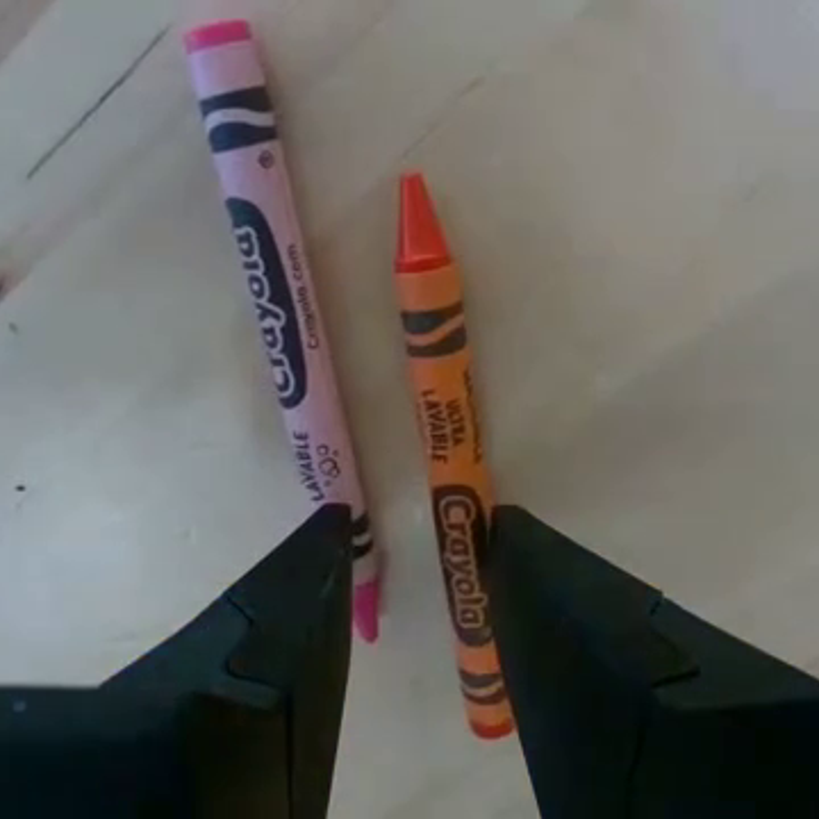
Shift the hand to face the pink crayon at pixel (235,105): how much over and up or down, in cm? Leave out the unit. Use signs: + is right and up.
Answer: (-2.5, 6.0)
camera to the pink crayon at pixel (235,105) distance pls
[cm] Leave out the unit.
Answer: 8.9
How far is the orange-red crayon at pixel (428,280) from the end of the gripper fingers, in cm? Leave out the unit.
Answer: 3.9
